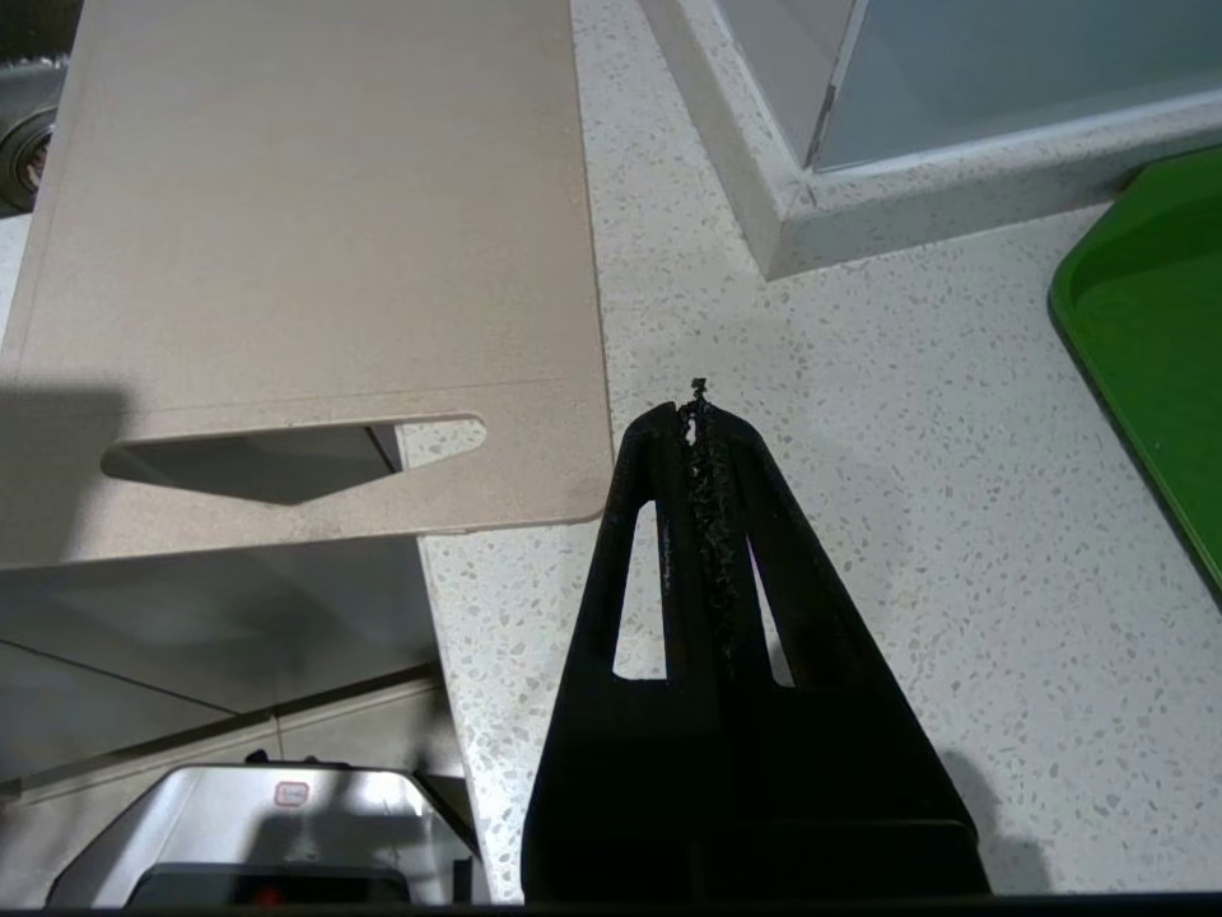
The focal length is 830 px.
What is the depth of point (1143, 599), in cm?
30.8
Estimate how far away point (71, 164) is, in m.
0.368
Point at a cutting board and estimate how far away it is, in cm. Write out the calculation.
Pixel: (303, 254)
Edge pixels: (17, 288), (591, 239)
Size in pixels = √((591 - 17)² + (288 - 239)²) = 576 px
Physical size ≈ 24.1 cm
Depth = focal length × physical size / size in pixels = 830 × 24.1 / 576 = 34.7 cm
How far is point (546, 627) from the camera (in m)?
0.298
